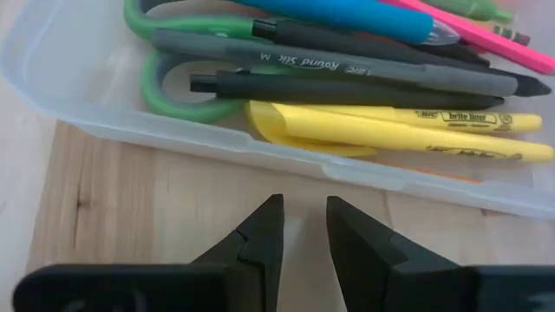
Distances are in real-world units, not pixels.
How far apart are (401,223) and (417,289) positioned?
74mm

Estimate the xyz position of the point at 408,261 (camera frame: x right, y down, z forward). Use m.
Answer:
(0.027, 0.022, 0.059)

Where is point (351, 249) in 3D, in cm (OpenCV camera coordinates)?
(2.0, 2.5, 7.8)

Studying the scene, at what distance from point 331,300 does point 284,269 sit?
0.020 meters

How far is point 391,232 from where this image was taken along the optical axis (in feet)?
0.242

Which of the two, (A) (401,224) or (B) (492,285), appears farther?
(A) (401,224)

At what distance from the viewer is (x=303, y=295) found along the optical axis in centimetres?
10.0

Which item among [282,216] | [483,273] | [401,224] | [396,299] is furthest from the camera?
[401,224]

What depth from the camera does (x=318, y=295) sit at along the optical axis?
0.101 m

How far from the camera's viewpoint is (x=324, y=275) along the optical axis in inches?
4.10

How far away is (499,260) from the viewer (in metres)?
0.118

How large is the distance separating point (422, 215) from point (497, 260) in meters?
0.036

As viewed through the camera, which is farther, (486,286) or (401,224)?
(401,224)

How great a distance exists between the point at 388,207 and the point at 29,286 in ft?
0.373

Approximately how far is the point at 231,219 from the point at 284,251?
2.3cm

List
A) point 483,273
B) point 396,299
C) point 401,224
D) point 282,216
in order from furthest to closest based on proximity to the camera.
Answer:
point 401,224 > point 282,216 > point 396,299 > point 483,273

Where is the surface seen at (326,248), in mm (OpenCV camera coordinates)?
(19, 35, 109)

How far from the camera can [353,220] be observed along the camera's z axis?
82 millimetres

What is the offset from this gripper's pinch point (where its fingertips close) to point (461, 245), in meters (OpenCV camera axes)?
(0.067, 0.019, 0.009)

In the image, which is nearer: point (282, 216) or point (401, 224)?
point (282, 216)

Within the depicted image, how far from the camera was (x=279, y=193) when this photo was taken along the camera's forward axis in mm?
111

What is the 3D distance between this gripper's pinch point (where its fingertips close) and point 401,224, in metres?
0.043

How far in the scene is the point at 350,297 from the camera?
81mm

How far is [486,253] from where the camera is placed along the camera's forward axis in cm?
11.9

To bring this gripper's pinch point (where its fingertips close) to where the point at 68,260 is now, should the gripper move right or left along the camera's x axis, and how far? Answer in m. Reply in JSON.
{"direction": "left", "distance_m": 0.083}
